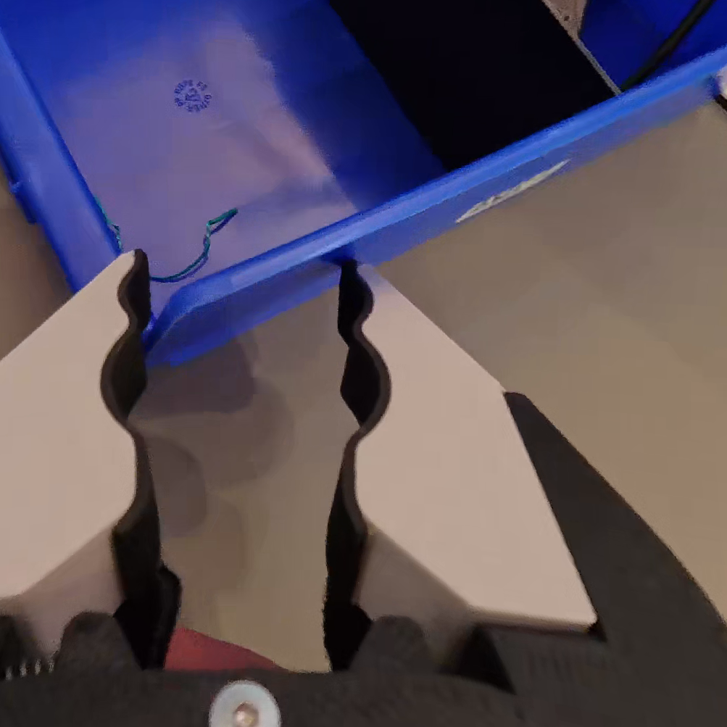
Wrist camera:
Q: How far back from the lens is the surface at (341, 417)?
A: 20.4cm.
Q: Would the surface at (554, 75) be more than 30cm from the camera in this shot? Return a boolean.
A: False
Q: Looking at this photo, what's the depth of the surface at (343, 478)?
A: 8.0cm.
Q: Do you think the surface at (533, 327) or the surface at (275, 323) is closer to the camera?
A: The surface at (275, 323).
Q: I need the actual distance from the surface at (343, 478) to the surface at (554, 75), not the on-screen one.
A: 15.0cm.
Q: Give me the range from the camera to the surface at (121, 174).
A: 19.4cm.
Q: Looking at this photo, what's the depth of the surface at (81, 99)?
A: 19.5cm.
